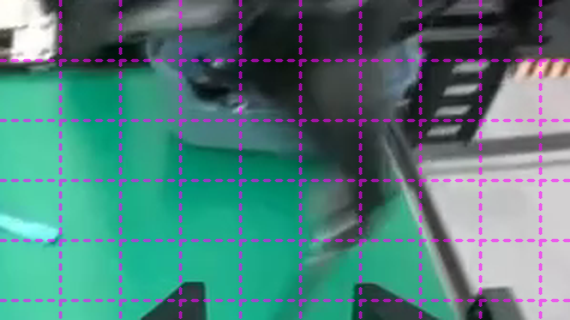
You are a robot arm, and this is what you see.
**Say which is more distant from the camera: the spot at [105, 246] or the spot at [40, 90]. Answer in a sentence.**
The more distant is the spot at [40, 90].

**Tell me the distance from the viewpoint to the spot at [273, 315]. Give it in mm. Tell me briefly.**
Estimated at 565 mm.

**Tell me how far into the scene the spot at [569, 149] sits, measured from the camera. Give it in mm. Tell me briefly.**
2098 mm, roughly.

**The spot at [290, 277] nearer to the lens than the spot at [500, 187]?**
yep

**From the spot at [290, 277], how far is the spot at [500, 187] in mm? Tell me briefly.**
Close to 1492 mm.

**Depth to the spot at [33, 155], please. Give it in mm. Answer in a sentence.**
I'd estimate 662 mm.

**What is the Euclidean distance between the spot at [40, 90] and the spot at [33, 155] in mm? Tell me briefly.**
~107 mm

